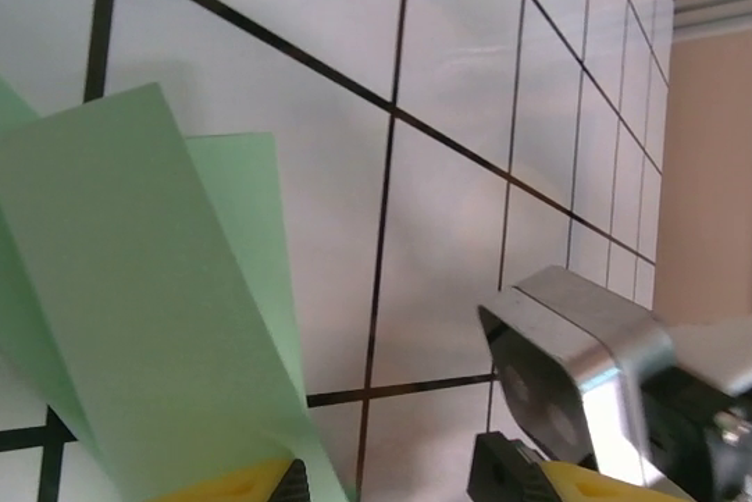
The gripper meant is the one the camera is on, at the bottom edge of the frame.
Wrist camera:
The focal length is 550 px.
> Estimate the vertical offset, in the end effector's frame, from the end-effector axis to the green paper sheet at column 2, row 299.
up: 26 millimetres
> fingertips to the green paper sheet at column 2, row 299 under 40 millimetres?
no
